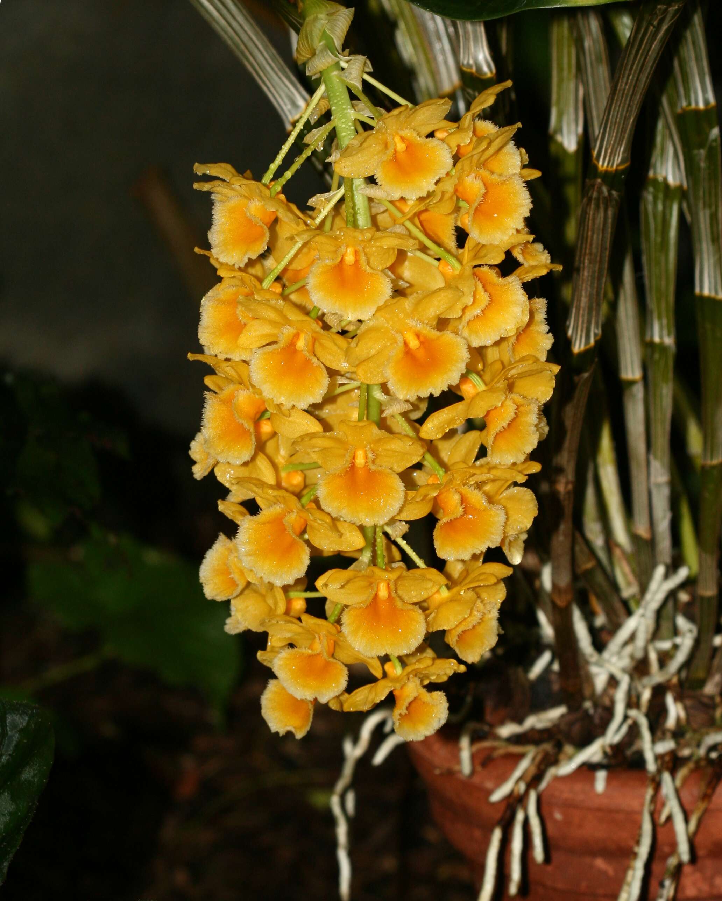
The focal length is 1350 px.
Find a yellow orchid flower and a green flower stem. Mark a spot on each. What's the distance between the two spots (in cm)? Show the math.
Yellow orchid flower: pixel (476, 510), depth ≈ 39.5 cm
Green flower stem: pixel (293, 134), depth ≈ 39.1 cm
Gap across the image ≈ 12.2 cm
Depth gap = 39.5 - 39.1 = 0.4 cm
Total distance = √(gap across the image² + depth gap²) = √(12.2² + 0.4²) = 12.2 cm
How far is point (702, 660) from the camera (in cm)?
55.5
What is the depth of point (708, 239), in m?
0.481
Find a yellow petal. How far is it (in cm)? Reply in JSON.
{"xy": [361, 494], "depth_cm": 37.7}
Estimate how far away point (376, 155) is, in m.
0.372
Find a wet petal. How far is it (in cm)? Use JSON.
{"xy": [285, 711], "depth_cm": 41.4}
